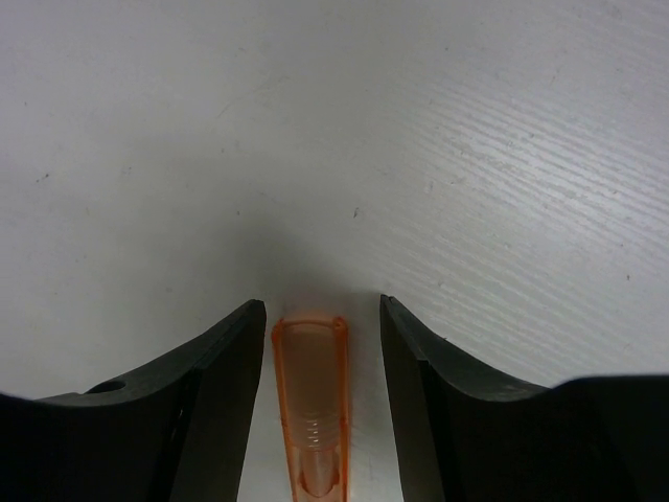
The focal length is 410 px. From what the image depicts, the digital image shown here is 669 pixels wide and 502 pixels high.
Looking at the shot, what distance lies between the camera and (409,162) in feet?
0.472

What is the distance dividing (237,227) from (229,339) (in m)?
0.060

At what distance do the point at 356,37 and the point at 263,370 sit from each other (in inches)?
4.96

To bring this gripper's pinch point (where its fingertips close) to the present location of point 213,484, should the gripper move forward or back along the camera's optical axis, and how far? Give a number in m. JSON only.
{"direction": "back", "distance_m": 0.062}

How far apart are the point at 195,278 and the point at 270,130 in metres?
0.063

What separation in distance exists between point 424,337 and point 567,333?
7.5 cm

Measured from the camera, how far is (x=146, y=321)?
6.42 inches

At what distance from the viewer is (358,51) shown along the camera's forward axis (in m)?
0.140

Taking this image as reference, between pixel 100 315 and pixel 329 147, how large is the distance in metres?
0.113

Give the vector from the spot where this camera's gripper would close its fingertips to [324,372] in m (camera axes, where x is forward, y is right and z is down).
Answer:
(0.007, 0.001, 0.026)

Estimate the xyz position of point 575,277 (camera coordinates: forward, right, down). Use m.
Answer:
(0.143, 0.083, 0.008)

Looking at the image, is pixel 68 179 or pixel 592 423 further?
pixel 68 179

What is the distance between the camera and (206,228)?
0.155 metres

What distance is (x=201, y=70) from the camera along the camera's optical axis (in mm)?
147

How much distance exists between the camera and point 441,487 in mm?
70

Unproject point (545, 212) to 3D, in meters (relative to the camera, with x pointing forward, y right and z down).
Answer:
(0.141, 0.072, -0.014)

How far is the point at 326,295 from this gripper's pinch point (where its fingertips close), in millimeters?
6

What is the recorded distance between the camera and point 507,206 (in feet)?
0.467

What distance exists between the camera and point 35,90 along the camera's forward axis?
0.155 meters

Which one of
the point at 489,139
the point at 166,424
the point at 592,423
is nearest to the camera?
the point at 592,423

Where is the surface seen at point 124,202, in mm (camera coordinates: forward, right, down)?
(157, -81, -20)

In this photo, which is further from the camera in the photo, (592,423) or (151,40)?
(151,40)

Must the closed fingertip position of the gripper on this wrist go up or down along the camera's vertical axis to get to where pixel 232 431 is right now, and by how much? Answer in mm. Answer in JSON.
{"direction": "down", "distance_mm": 25}

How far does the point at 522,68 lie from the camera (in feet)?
0.445

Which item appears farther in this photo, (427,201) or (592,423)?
(427,201)

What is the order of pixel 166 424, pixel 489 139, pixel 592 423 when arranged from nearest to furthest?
pixel 592 423
pixel 166 424
pixel 489 139

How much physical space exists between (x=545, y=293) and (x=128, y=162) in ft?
0.525
